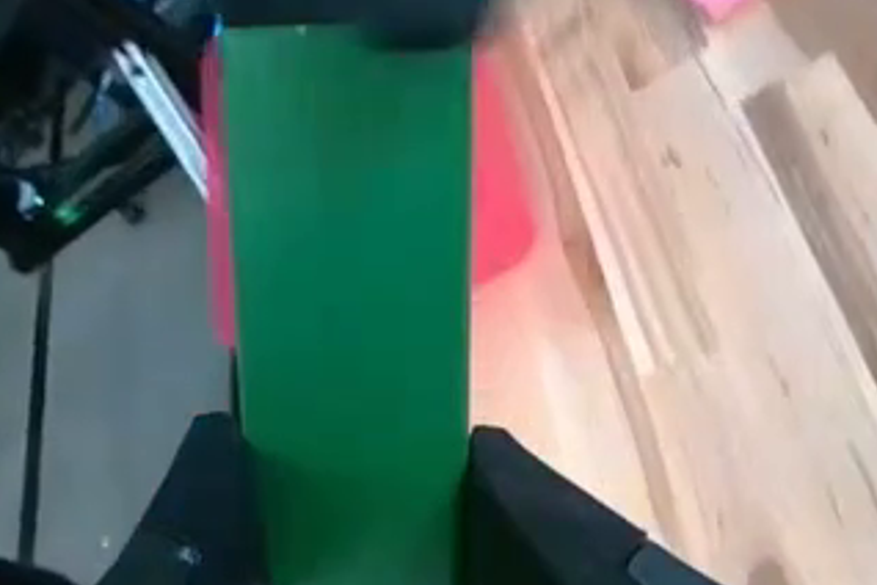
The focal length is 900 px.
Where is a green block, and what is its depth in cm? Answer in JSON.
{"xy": [346, 108], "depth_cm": 8.3}
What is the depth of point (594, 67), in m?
0.492
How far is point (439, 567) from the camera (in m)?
0.095
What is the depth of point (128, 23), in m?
0.621
